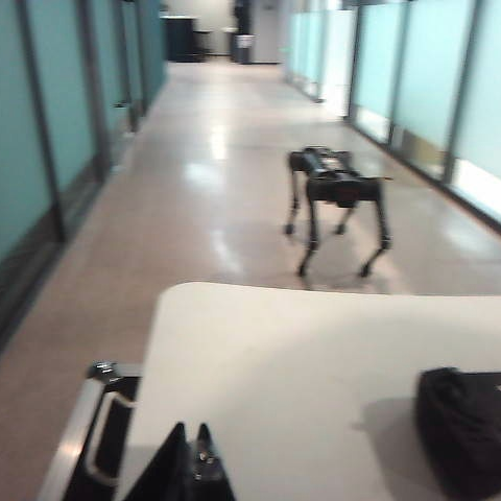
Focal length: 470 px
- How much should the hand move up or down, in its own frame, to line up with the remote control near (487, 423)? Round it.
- Go 21 centimeters down.
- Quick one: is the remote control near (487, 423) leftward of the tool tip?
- no
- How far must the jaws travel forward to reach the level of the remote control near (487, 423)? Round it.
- Estimated 19 centimeters.
